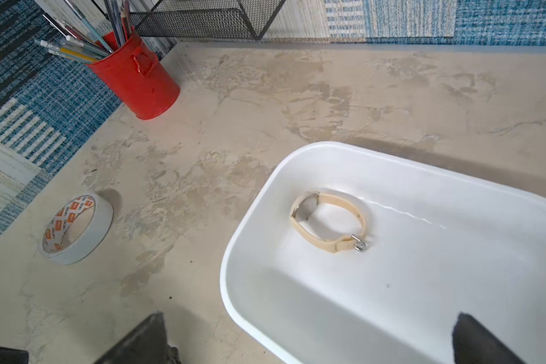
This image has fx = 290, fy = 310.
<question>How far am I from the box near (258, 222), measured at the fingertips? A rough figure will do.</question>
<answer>0.18 m</answer>
